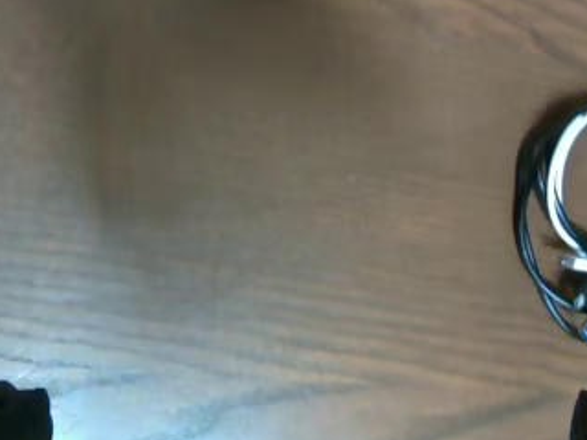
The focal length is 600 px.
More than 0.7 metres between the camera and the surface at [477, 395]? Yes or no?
no
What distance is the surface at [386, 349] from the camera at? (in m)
0.292 metres
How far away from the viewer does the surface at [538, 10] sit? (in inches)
12.4 inches
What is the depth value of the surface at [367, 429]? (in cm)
29.0 centimetres
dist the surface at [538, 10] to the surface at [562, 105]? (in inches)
2.1 inches
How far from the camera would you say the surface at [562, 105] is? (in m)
0.319 metres
